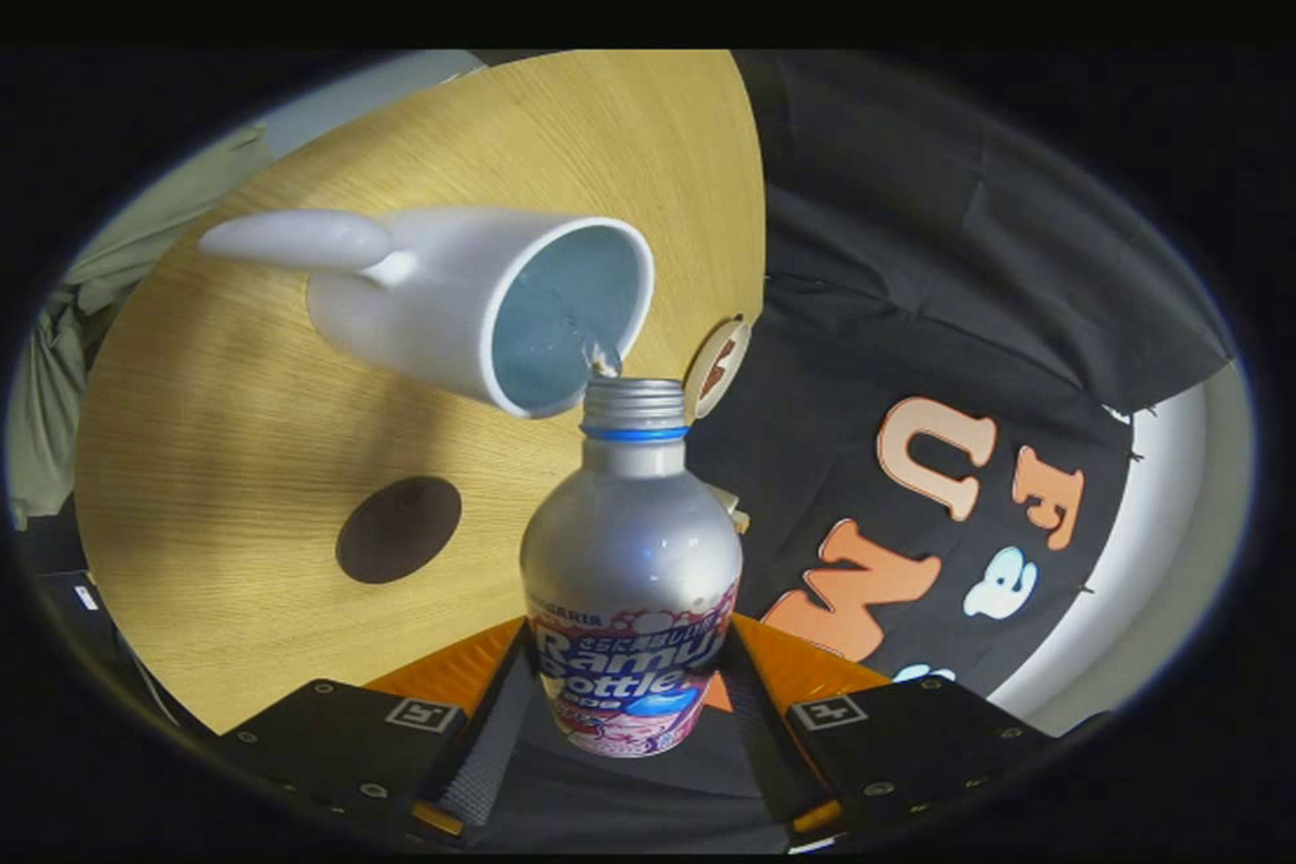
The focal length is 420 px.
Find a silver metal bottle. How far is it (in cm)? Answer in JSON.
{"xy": [631, 539], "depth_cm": 9.9}
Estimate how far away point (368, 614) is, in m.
0.227
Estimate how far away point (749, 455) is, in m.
0.753
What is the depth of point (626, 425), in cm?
10.4
